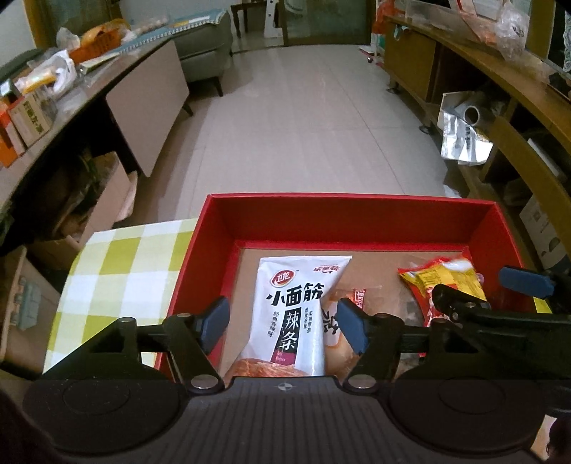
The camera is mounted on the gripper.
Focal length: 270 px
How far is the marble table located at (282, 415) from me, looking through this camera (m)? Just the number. No marble table visible
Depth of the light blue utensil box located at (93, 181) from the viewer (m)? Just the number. No light blue utensil box visible
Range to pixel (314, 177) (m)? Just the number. 0.735
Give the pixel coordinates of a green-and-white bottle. Not in this picture
